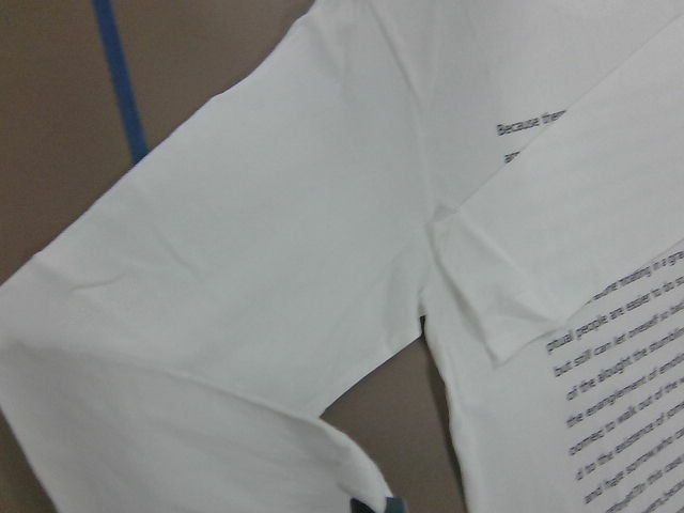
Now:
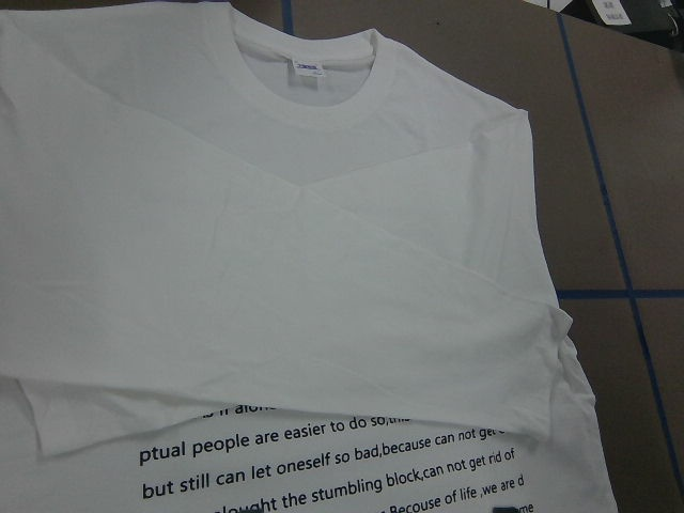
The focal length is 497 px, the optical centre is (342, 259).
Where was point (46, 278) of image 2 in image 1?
[455, 226]
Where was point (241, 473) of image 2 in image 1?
[608, 344]
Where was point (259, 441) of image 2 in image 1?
[612, 317]
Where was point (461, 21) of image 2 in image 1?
out of view
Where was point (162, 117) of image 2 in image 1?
[483, 39]
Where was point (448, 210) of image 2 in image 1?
out of view
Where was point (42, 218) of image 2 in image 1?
[434, 172]
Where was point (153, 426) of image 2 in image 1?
[551, 324]
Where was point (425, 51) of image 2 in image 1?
out of view
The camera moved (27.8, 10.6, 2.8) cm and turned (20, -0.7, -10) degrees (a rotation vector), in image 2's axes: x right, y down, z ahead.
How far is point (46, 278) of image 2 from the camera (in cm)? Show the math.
In image 1: (455, 226)
Lens distortion: small
With the camera's turn undone = (455, 226) rotated by (-20, 0.7, 10) degrees = (455, 425)
Disparity in x = 455 - 46 = 409 px
Pixels from centre = 455 - 342 = 113 px
Depth = (focal length * move right - pixels from centre * move ahead) / disparity = (497 * 27.8 - 113 * 2.8) / 409 = (13816.6 - 316.4) / 409 = 13500.2 / 409 = 33.0 cm
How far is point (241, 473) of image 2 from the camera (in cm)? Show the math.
In image 1: (608, 344)
Lens distortion: small
With the camera's turn undone = (608, 344) rotated by (-20, 0.7, 10) degrees = (619, 600)
Disparity in x = 619 - 241 = 378 px
Pixels from centre = 619 - 342 = 277 px
Depth = (focal length * move right - pixels from centre * move ahead) / disparity = (497 * 27.8 - 277 * 2.8) / 378 = (13816.6 - 775.6) / 378 = 13041 / 378 = 34.5 cm
